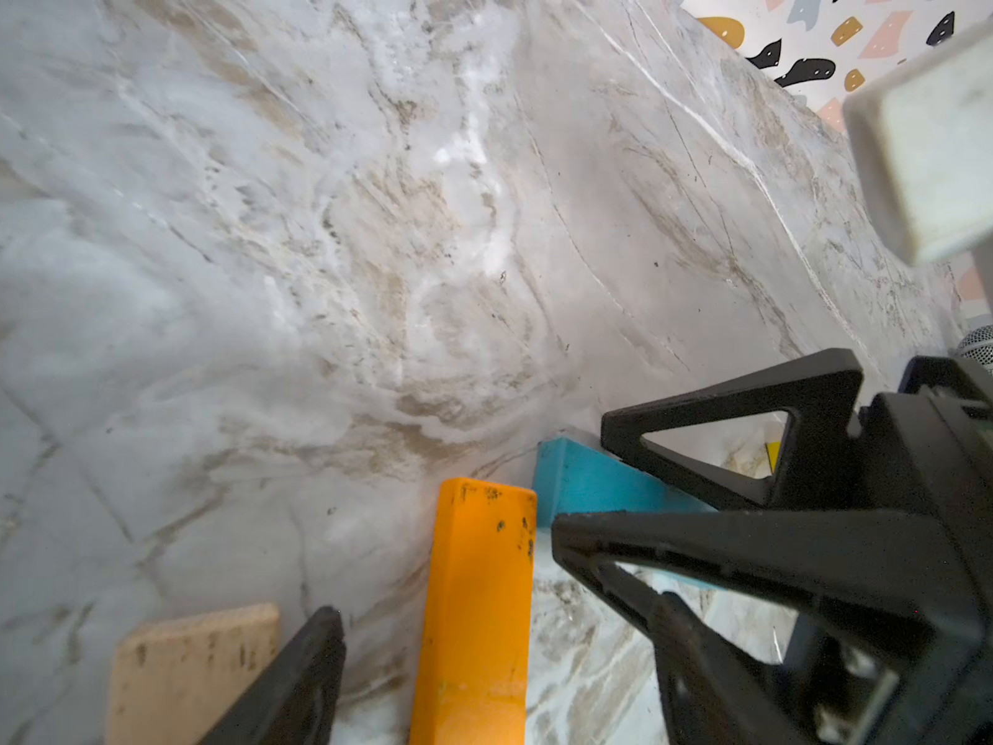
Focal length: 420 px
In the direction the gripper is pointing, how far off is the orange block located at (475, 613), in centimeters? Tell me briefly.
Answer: 1.4 centimetres in the pointing direction.
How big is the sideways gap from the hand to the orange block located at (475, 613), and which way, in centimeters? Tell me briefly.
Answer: About 0.2 centimetres left.
